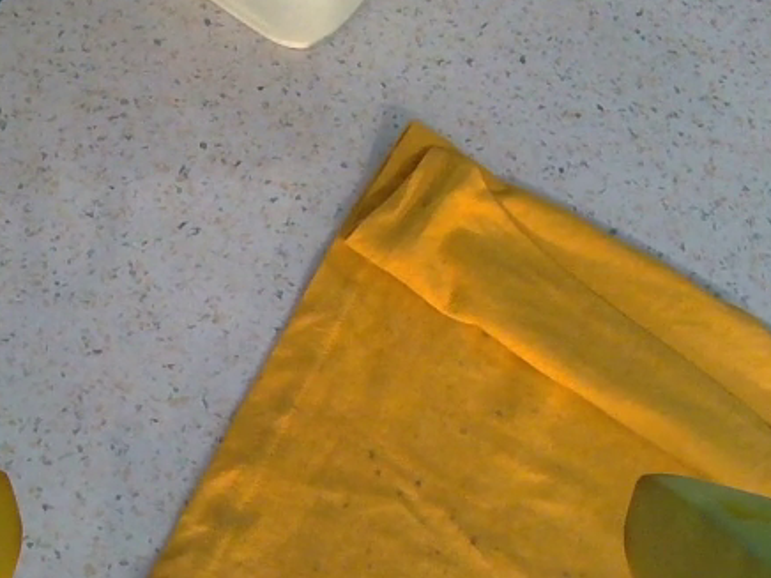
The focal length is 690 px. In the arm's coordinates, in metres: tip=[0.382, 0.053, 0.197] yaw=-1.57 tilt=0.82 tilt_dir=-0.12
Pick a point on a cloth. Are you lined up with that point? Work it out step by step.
Cloth: pixel (405, 511)
Going straight down, the gripper lands at: (260, 507)
Offset right in the picture ≈ 0.056 m
Offset up in the picture ≈ -0.001 m
Picture right, in the arm's axes = (cos(yaw), sin(yaw)) = (cos(-1.57), sin(-1.57)) = (0.001, -1.000)
Picture up, in the arm's axes = (-sin(yaw), cos(yaw)) = (1.000, 0.001)
Move = offset right * picture right + offset up * picture up = 0.056 * (0.001, -1.000) + (-0.001) * (1.000, 0.001) = (-0.001, -0.056) m
Goal = tip + move = (0.382, 0.053) + (-0.001, -0.056) = (0.381, -0.003) m
Length of the move = sqrt((-0.001)^2 + (-0.056)^2) = 0.056 m
Lined up (within 0.02 m)? 0.056 >= 0.02, so no
